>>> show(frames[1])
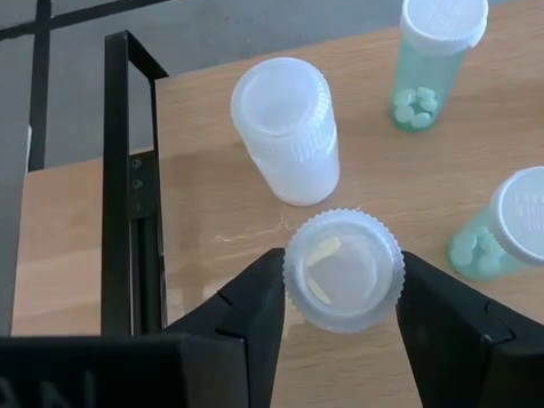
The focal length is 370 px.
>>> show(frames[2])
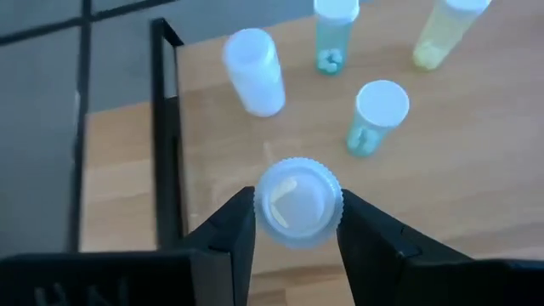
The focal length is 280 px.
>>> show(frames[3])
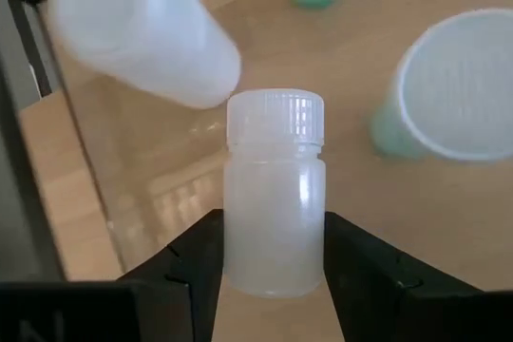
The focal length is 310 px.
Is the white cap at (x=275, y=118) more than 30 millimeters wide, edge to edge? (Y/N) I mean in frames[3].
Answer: N
